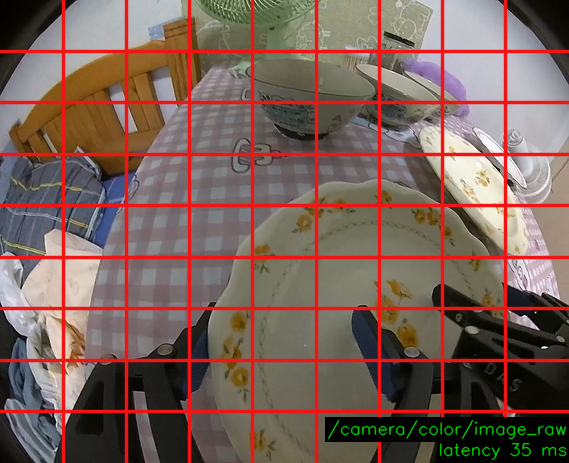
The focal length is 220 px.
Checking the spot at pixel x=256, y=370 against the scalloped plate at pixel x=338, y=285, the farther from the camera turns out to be the scalloped plate at pixel x=338, y=285.
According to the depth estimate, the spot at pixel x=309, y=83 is 19.8 cm from the camera.
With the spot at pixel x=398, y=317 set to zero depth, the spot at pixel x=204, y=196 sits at 3.7 cm.
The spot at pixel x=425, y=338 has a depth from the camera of 12.2 cm.
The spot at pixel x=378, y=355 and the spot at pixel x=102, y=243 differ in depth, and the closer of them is the spot at pixel x=378, y=355.
